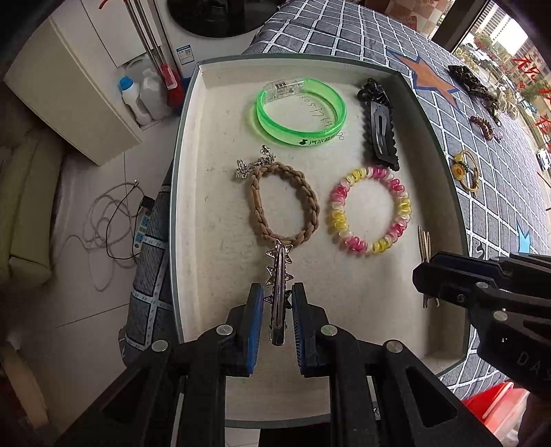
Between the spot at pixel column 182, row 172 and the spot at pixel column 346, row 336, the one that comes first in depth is the spot at pixel column 346, row 336.
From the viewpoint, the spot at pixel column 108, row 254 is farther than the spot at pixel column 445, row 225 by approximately 53.3 cm.
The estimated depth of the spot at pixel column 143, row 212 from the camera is 69.1 cm.
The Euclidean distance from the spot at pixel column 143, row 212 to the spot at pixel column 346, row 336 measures 83.0 cm.
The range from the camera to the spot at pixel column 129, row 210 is 71.1 cm.
